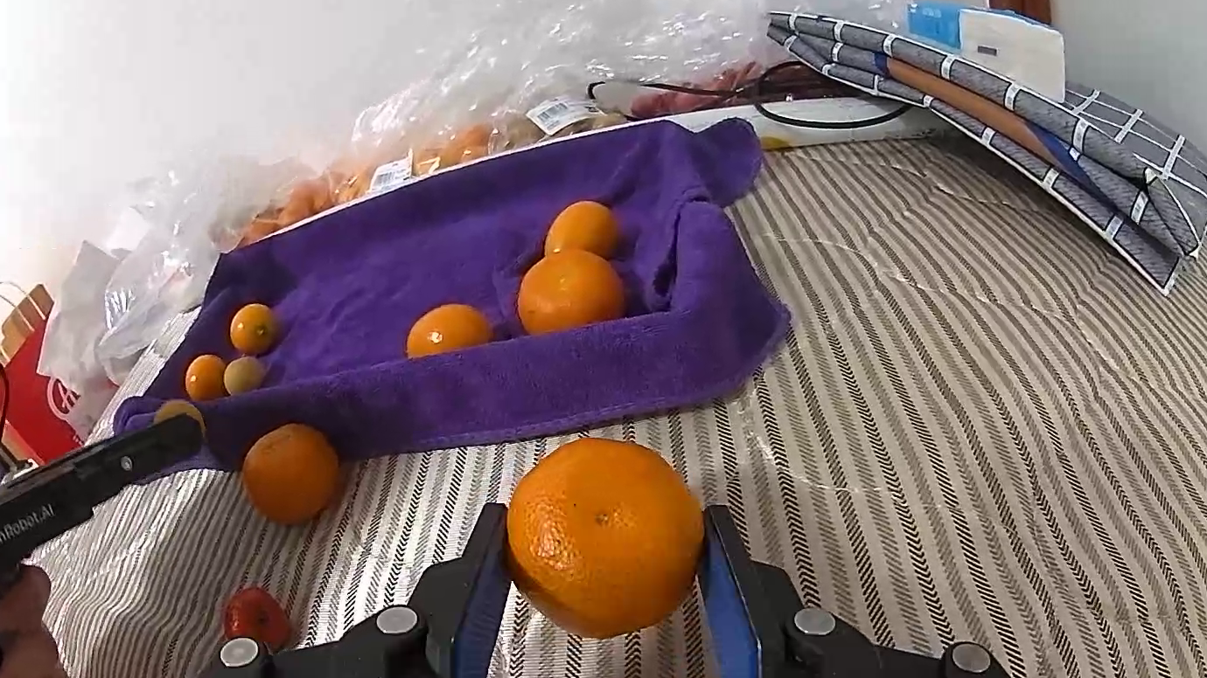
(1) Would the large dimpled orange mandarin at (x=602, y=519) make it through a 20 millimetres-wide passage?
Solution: no
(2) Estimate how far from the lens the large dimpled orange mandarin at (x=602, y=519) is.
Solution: 101 millimetres
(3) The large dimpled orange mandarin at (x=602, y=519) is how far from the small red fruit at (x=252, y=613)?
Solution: 134 millimetres
